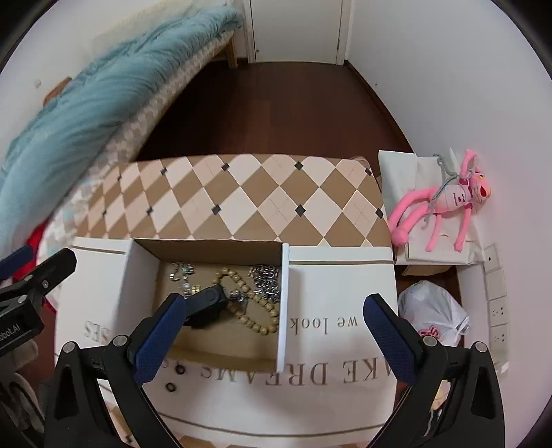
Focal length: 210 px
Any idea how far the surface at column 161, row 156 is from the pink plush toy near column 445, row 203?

Around 1.306 m, point to point.

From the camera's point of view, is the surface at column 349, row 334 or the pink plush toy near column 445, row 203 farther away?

The pink plush toy near column 445, row 203 is the farther one.

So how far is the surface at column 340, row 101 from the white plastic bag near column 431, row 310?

Somewhere around 1.319 m.

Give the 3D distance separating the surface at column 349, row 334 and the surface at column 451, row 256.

Estimated: 0.543 m.

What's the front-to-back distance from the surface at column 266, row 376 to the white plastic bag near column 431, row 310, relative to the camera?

It's 0.289 m farther away.

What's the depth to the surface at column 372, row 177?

0.319 m, roughly.

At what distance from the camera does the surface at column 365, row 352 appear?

Roughly 0.209 m from the viewpoint.

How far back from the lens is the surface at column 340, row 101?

That's 1.179 m.

